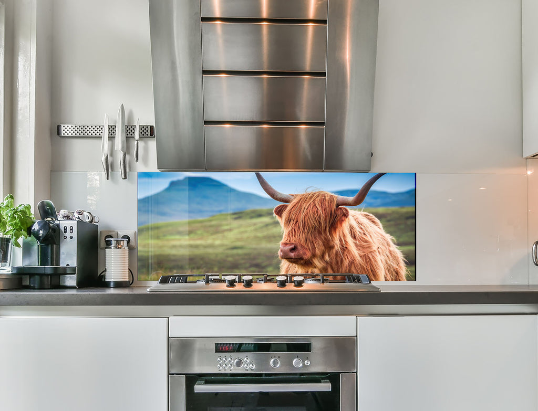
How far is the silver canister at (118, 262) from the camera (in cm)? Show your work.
Edge pixels: (117, 238), (118, 287)
Real size across the line of sight ~ 21.7 cm
Size in pixels = sqrt((118 - 117)**2 + (287 - 238)**2) = 49 px
Focal length ~ 430 px
Depth = focal length * real size / size in pixels = 430 * 21.7 / 49 = 190.4 cm
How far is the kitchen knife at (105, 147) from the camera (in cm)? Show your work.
Edge pixels: (105, 115), (106, 179)
Real size across the line of sight ~ 30.9 cm
Size in pixels = sqrt((106 - 105)**2 + (179 - 115)**2) = 64 px
Depth = focal length * real size / size in pixels = 430 * 30.9 / 64 = 207.6 cm
